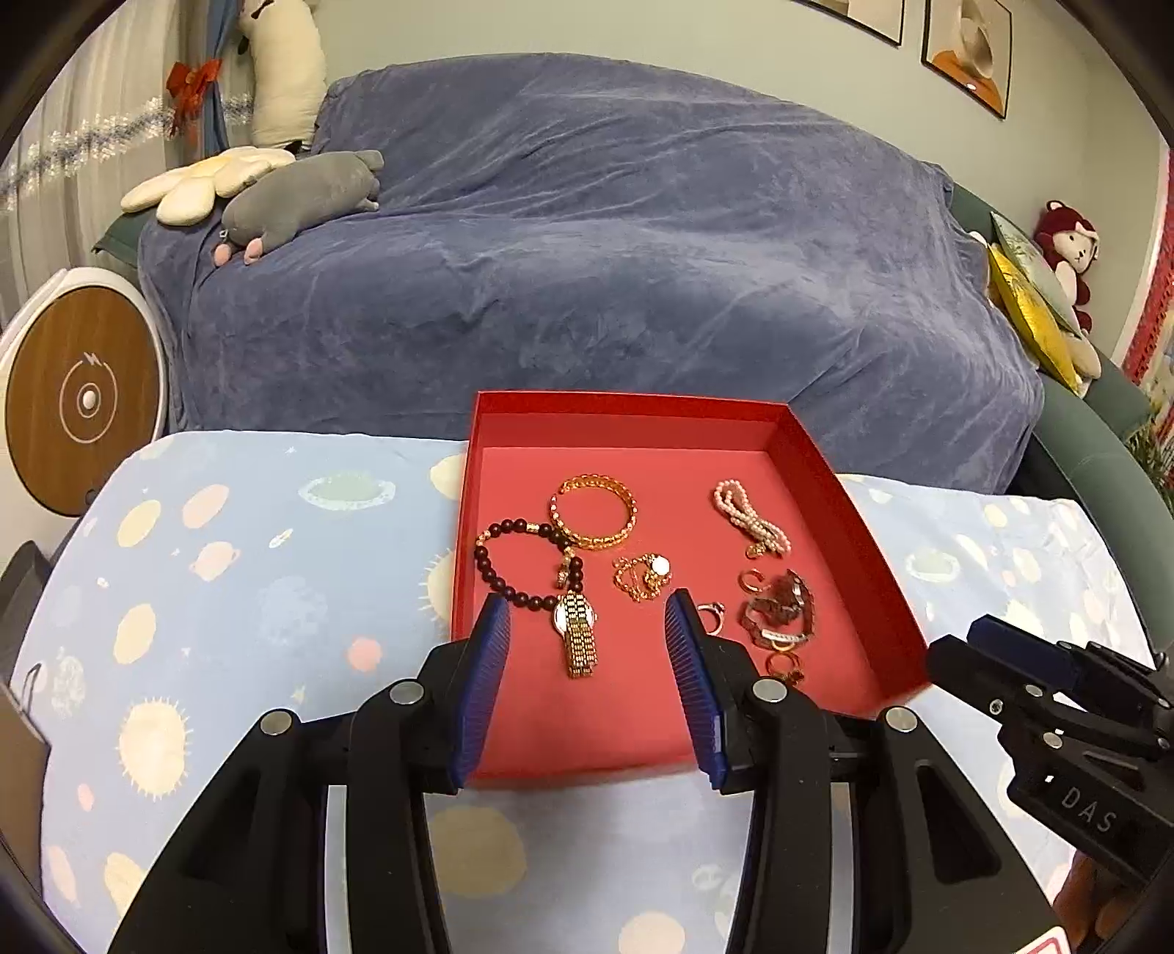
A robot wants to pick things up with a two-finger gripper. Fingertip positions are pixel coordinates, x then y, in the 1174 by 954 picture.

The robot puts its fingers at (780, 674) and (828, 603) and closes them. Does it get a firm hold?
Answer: No

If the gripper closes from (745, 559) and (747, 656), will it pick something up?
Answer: No

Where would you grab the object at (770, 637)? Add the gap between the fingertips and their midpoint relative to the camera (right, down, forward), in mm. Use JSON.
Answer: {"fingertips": [[751, 645], [811, 586]], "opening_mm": 66, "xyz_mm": [116, 72, 249]}

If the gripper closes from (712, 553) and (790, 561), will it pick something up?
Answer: No

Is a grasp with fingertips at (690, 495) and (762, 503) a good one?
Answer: Yes

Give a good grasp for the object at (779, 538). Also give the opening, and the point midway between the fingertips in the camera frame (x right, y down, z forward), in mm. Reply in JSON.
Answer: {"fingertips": [[728, 538], [772, 518]], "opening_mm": 44, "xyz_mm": [110, 23, 297]}

